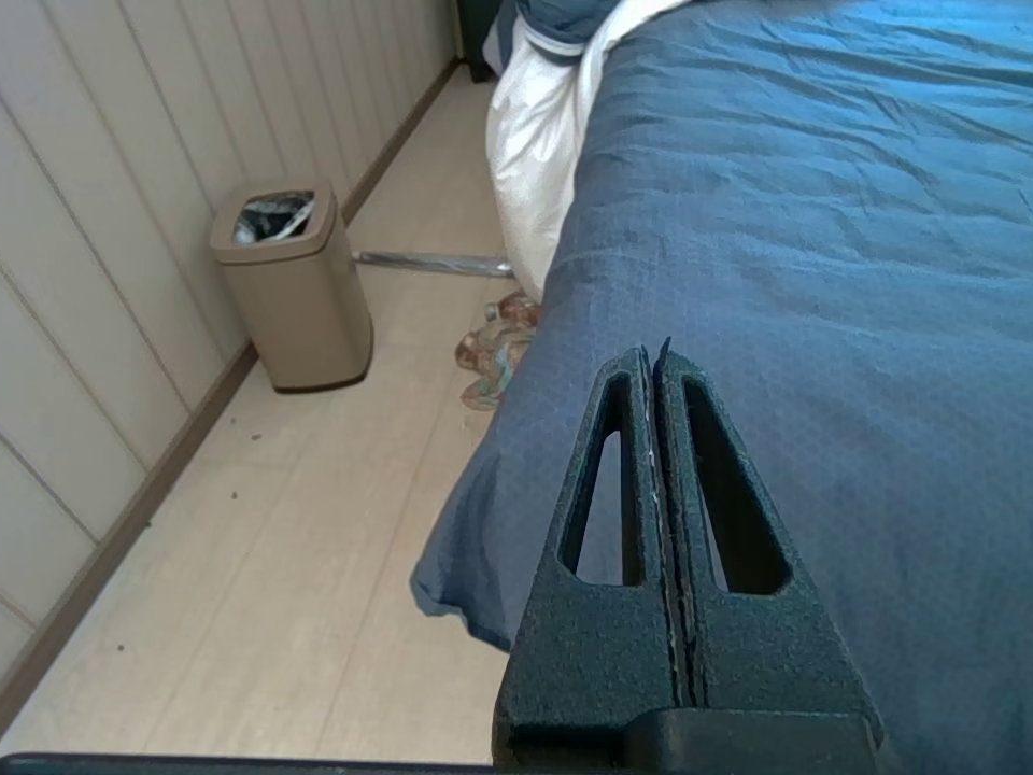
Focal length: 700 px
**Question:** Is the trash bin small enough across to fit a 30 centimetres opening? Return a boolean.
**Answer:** True

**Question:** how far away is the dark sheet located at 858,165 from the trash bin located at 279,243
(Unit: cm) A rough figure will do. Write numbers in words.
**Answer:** Seventy-seven centimetres

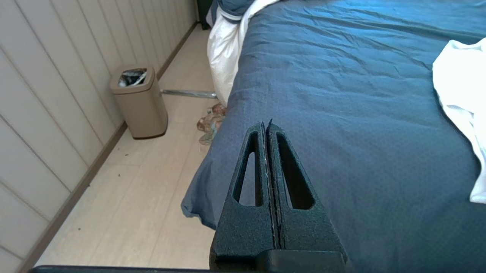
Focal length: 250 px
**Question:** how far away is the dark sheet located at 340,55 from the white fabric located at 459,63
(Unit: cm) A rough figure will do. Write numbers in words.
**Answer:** Twenty-two centimetres

